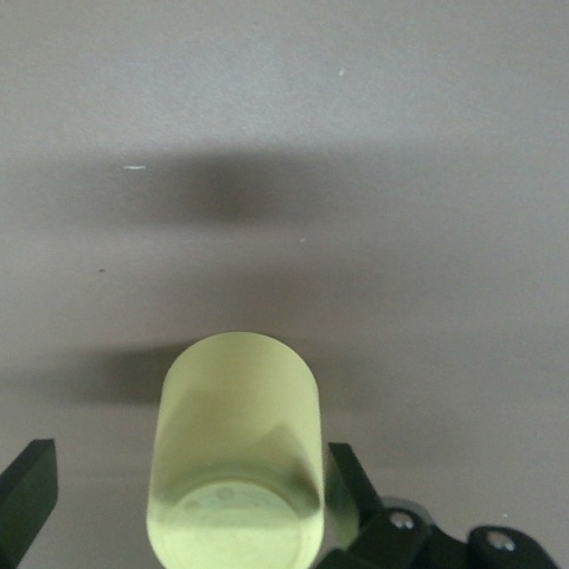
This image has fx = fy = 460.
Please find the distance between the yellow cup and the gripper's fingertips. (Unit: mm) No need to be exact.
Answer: about 32 mm
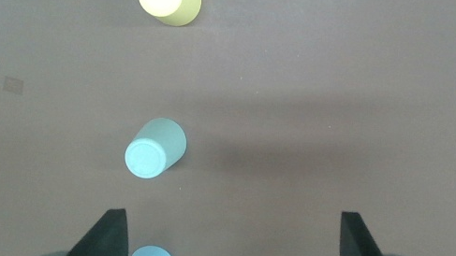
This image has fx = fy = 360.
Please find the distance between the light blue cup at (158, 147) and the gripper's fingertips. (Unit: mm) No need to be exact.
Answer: about 341 mm
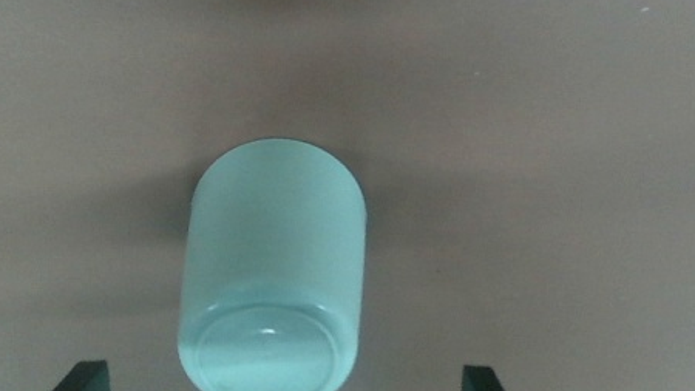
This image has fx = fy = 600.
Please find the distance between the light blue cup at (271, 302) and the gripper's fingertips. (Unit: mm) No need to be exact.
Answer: about 24 mm
